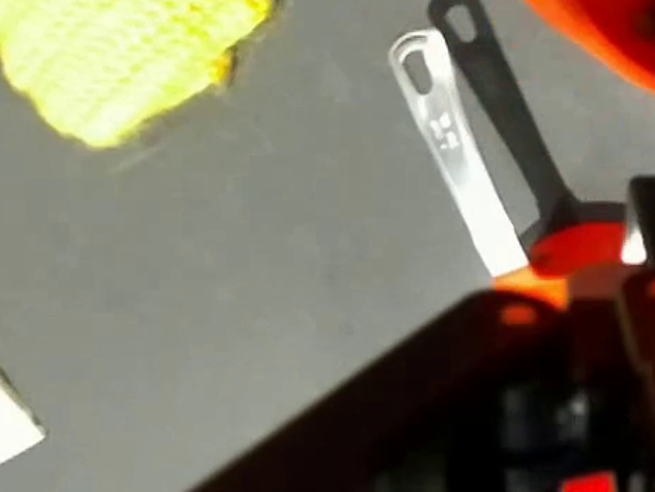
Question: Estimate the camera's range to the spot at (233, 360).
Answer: roughly 47.1 cm

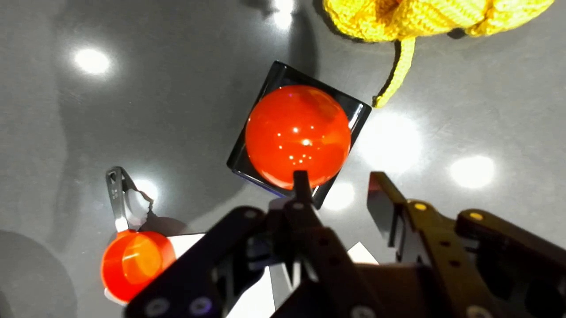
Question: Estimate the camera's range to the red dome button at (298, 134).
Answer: roughly 25.3 cm

